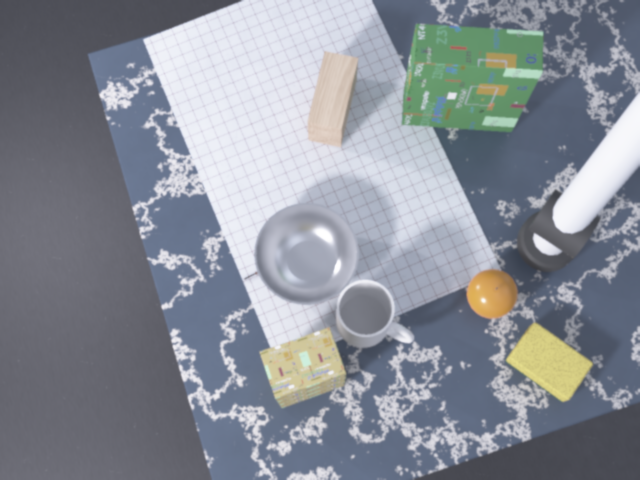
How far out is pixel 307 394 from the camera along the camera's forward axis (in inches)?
50.73

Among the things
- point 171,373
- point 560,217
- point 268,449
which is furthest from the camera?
point 171,373

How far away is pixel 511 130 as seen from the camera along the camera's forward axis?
4.706 ft

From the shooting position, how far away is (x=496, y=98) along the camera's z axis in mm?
1323

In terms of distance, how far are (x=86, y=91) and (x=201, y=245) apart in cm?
89.8

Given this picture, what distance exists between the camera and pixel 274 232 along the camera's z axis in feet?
4.537

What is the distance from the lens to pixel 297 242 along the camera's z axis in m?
1.400

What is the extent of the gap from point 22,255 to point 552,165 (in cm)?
117.3

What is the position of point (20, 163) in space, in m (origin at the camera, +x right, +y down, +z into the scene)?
(-0.650, -0.166, 2.125)

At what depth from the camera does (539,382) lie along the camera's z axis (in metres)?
1.333

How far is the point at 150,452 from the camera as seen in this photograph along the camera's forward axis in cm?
197.5

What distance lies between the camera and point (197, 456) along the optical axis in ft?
6.469

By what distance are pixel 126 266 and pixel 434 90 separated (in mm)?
976

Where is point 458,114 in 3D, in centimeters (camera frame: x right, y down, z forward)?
(19.6, -17.8, 138.9)

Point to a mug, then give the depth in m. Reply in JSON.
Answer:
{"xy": [368, 315], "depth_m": 1.374}

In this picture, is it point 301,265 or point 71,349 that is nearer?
point 301,265

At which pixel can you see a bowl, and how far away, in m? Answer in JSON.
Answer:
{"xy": [306, 253], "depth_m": 1.396}

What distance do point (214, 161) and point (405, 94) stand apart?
0.294m

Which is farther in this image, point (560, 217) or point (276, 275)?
point (276, 275)
